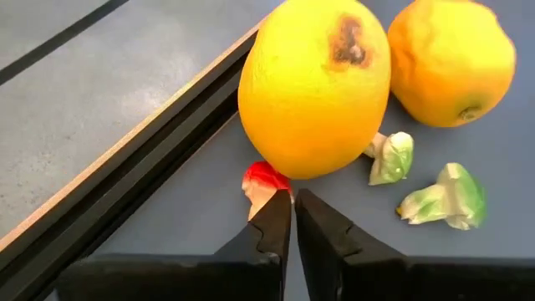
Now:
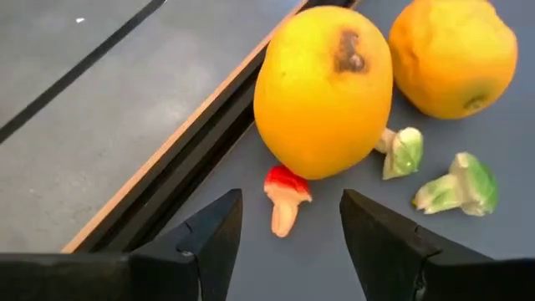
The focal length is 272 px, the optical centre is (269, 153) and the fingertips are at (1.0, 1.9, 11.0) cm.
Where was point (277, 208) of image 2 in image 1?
[255, 208]
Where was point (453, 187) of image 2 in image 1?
[441, 198]
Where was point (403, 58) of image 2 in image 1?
[399, 60]
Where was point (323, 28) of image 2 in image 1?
[323, 12]
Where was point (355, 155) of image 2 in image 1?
[346, 155]
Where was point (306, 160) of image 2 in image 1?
[292, 157]
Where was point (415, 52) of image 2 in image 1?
[412, 53]
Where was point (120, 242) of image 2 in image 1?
[74, 233]
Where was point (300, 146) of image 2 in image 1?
[287, 142]
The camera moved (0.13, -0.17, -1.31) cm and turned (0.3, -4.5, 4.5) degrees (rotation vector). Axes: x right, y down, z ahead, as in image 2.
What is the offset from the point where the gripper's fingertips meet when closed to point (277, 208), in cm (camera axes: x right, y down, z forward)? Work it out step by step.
Same point in image 1: (255, 208)
Lens distortion: small
With the camera's turn undone = (255, 208) rotated by (-0.3, 4.5, -4.5) degrees = (281, 210)
Parallax in x = 281 - 277 = 4 px, too small to triangulate
Estimated depth ≈ 13.9 cm
Right of the camera = (x - centre x) × depth / focal length = (277 - 269) × 13.9 / 272 = 0.4 cm
Down from the camera = (y - centre y) × depth / focal length = (208 - 153) × 13.9 / 272 = 2.8 cm
From the fingertips = (right, down, depth) - fingertips = (0.4, 2.8, 13.9) - (1.0, 1.9, 11.0) = (-0.6, 0.9, 2.9) cm
Is that point where the fingertips would close? no
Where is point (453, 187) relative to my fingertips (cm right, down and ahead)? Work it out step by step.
Same point in image 1: (441, 198)
Lens distortion: small
With the camera's turn undone = (441, 198) rotated by (-0.3, 4.5, -4.5) degrees = (476, 187)
Parallax in x = 476 - 453 = 23 px
Pixels from centre = 476 - 269 = 207 px
Depth = (focal length × move right - pixels from centre × move ahead) / parallax = (272 × 0.13 - 207 × (-1.31)) / 23 = (35.36 - (-271.17)) / 23 = 306.53 / 23 = 13.3 cm
Right of the camera = (x - centre x) × depth / focal length = (453 - 269) × 13.3 / 272 = 9.0 cm
Down from the camera = (y - centre y) × depth / focal length = (187 - 153) × 13.3 / 272 = 1.7 cm
From the fingertips = (right, down, depth) - fingertips = (9.0, 1.7, 13.3) - (1.0, 1.9, 11.0) = (8.0, -0.2, 2.3) cm
Is that point where the fingertips would close? no
